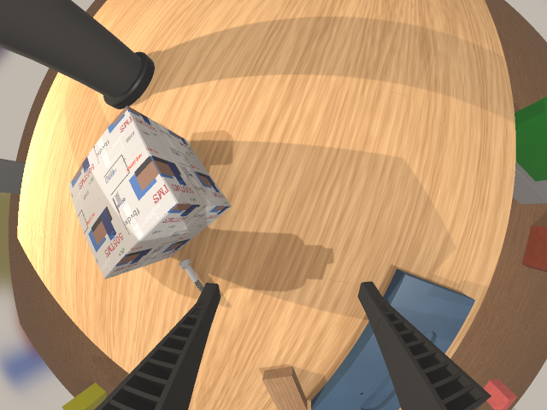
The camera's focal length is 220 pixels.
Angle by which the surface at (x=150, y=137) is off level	90°
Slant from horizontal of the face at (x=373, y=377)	0°
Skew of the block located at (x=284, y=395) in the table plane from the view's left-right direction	72°
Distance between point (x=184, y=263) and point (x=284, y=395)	19.0 centimetres
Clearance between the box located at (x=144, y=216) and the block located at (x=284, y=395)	17.0 centimetres
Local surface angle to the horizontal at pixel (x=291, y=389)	1°
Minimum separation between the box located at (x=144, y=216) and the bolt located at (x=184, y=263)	1.3 centimetres
